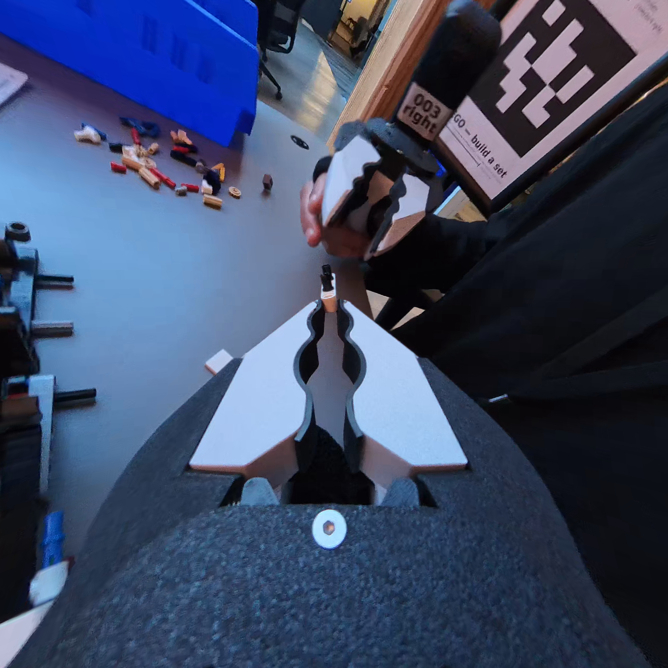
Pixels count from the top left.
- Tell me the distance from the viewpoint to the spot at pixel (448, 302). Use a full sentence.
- The distance from the camera to the spot at pixel (448, 302) comes out to 338 millimeters.
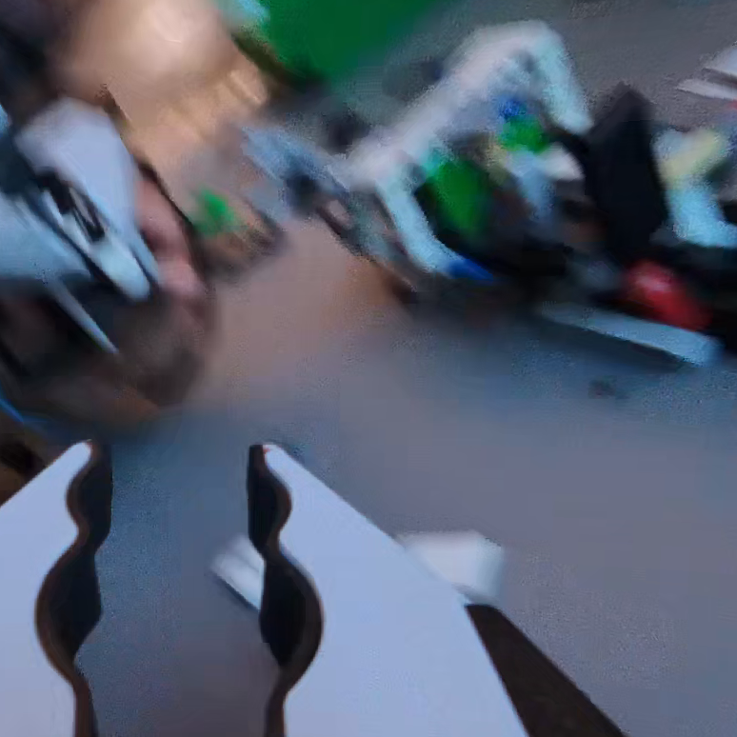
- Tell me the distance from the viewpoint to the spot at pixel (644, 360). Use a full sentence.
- The distance from the camera to the spot at pixel (644, 360) comes out to 243 millimeters.
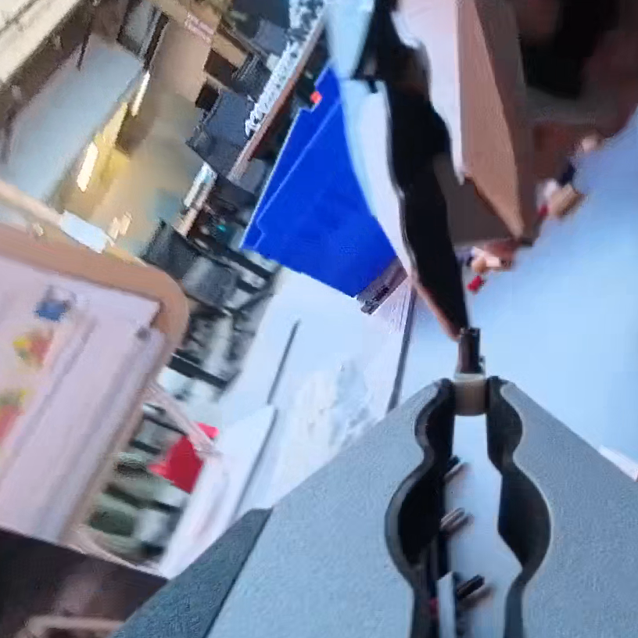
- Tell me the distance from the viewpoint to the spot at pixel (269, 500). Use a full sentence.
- The distance from the camera to the spot at pixel (269, 500) comes out to 510 millimeters.
